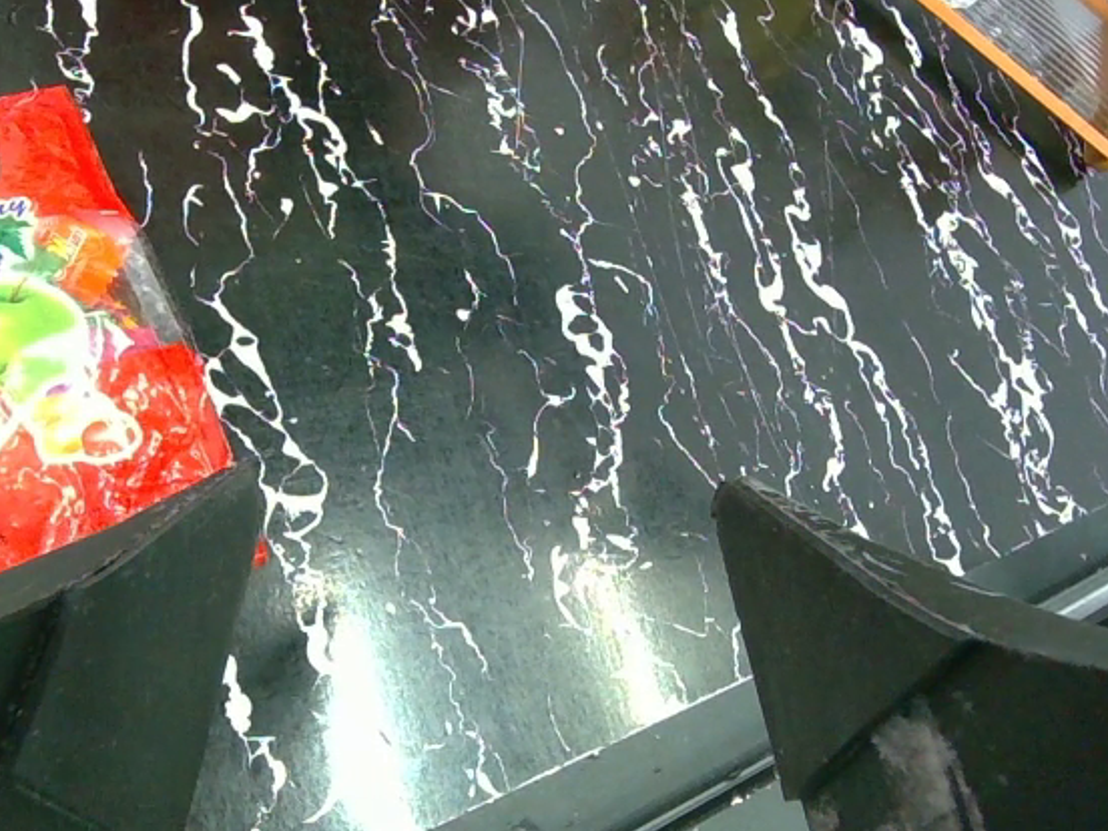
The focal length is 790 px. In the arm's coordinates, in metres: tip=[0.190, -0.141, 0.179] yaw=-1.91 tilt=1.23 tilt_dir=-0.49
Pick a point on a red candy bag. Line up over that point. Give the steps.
Red candy bag: pixel (33, 400)
Spot straight below the gripper: (320, 575)
Gap right in the picture ≈ -0.096 m
Gap up in the picture ≈ 0.036 m
Picture right, in the arm's axes = (cos(yaw), sin(yaw)) = (cos(-1.91), sin(-1.91)) = (-0.333, -0.943)
Picture up, in the arm's axes = (-sin(yaw), cos(yaw)) = (0.943, -0.333)
Move = gap right · picture right + gap up · picture up = -0.096 · (-0.333, -0.943) + 0.036 · (0.943, -0.333) = (0.066, 0.079) m
Goal = tip + move = (0.190, -0.141) + (0.066, 0.079) = (0.256, -0.062) m
Distance to move = √(0.066² + 0.079²) = 0.103 m
Lined up before the move (within 0.02 m)? 0.103 ≥ 0.02, so no
